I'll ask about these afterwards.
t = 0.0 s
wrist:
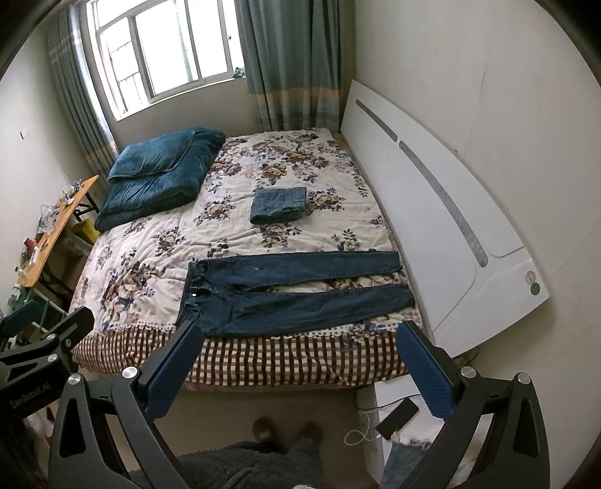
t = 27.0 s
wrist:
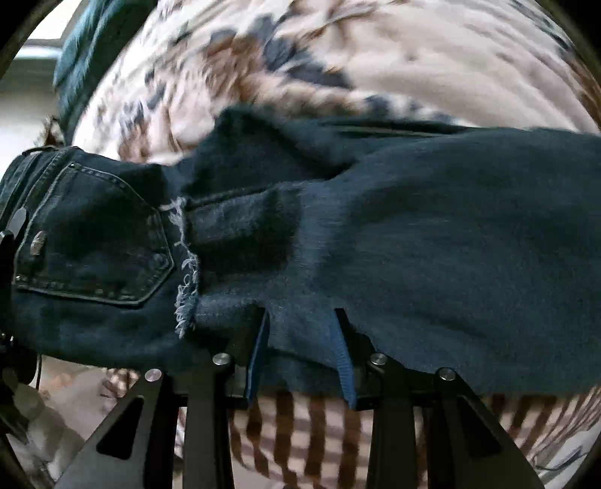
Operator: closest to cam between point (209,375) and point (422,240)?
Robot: Point (209,375)
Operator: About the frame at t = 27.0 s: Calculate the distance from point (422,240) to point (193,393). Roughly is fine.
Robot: 0.1 m
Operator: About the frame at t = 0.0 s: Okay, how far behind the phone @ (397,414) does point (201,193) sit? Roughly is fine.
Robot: 0.7 m
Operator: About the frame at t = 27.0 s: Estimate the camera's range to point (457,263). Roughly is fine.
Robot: 0.1 m
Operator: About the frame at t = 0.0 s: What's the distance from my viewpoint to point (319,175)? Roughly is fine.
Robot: 1.3 m
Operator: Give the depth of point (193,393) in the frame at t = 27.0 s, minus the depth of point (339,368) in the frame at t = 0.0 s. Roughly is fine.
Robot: -0.6 m
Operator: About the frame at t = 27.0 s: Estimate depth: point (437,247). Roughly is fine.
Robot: 0.1 m
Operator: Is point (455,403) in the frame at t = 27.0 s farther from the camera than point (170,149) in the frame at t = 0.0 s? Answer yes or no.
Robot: No
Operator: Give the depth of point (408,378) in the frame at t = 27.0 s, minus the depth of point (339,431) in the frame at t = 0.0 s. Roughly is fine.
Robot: -0.8 m
